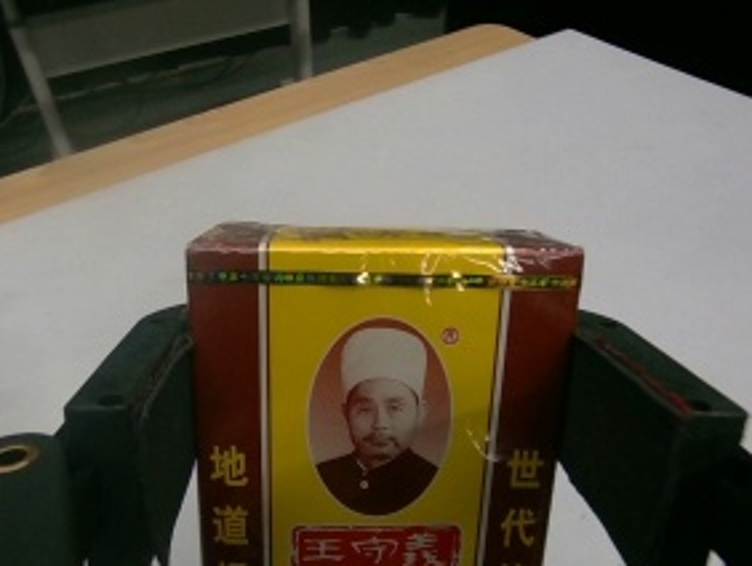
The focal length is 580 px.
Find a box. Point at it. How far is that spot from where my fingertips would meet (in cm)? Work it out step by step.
Where the fingertips would meet: pixel (367, 351), depth ≈ 11.4 cm
Box: pixel (382, 337), depth ≈ 8.4 cm
Forward = object depth − fingertip depth = 8.4 − 11.4 = -3.0 cm
Right of the fingertips ≈ 0.0 cm
Down from the fingertips ≈ -0.4 cm
Distance = √(forward² + right² + down²) = √((-3.0)² + 0.0² + (-0.4)²) = 3.0 cm
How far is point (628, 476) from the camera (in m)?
0.074
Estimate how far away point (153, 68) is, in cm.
174.4
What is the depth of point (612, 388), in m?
0.077
